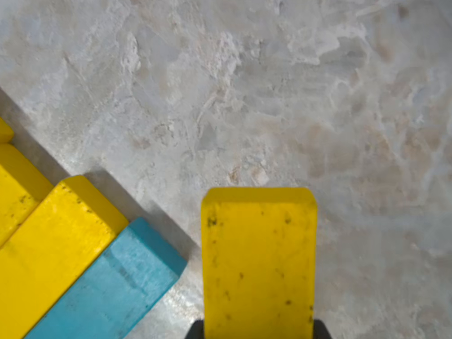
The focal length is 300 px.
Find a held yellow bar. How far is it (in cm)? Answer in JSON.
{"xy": [259, 259], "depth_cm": 7.5}
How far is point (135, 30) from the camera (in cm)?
12.8
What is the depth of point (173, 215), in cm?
13.5
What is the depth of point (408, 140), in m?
0.132
